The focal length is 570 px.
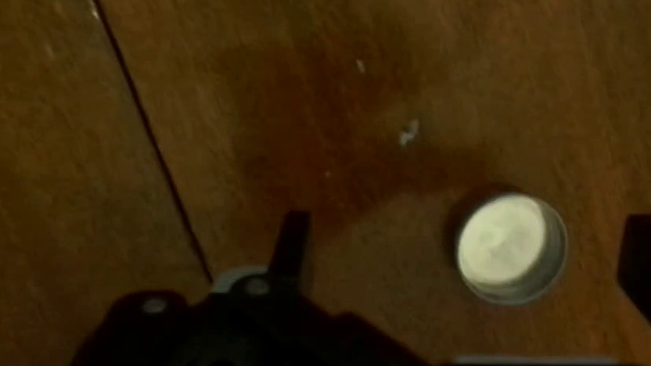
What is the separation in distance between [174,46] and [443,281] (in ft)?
0.443

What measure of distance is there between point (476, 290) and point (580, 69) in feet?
0.308

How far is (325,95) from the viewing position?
0.210 metres

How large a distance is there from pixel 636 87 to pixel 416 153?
90 mm

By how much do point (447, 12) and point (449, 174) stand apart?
0.198 feet

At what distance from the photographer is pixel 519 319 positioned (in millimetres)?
233

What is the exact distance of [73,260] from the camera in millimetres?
217

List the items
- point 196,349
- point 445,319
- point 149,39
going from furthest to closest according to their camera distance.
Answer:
point 445,319
point 149,39
point 196,349

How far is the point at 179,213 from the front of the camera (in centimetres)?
21.6

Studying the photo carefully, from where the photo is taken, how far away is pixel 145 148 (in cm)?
21.1

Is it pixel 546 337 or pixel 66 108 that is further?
pixel 546 337

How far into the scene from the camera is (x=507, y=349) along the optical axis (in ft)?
0.771

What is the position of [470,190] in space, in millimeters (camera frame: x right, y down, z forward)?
(57, 3, 220)

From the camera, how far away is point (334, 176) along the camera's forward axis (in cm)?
21.6

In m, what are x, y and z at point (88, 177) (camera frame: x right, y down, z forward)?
(-0.085, -0.002, 0.212)

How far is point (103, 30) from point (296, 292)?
135 mm

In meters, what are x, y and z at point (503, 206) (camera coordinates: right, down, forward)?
(0.069, 0.009, 0.219)

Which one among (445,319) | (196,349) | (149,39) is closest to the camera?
(196,349)

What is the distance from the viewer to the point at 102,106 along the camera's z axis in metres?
0.207

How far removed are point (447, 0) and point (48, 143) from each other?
0.499ft

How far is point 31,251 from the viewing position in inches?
8.49

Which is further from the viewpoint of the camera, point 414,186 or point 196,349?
point 414,186
